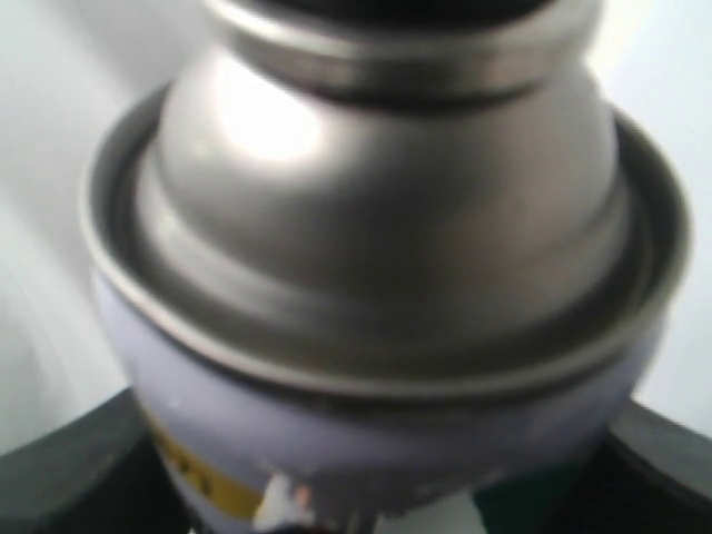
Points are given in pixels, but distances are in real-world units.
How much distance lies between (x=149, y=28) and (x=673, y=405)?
0.620 m

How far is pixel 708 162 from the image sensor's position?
171 millimetres

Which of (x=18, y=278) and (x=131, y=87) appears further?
(x=18, y=278)

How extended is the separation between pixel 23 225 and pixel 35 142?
0.111 metres

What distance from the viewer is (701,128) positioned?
0.566ft

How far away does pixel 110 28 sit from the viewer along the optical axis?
60.0 centimetres

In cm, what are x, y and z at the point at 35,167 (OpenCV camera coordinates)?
(-37.4, -8.8, 64.9)

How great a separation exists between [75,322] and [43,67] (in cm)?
36.3

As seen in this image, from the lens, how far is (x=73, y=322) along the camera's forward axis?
0.786 m

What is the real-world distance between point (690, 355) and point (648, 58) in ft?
0.327

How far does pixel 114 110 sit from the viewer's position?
647 mm

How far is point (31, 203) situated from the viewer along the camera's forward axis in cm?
67.0

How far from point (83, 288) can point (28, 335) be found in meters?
0.113

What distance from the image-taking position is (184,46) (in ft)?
2.093

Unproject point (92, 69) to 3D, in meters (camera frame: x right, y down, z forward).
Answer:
(-0.290, -0.192, 0.615)

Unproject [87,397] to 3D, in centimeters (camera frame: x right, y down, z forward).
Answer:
(-42.4, 24.7, 87.9)

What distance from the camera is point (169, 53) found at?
2.090 feet

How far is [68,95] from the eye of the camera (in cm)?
62.0

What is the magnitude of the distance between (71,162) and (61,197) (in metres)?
0.048

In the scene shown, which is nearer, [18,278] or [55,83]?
[55,83]
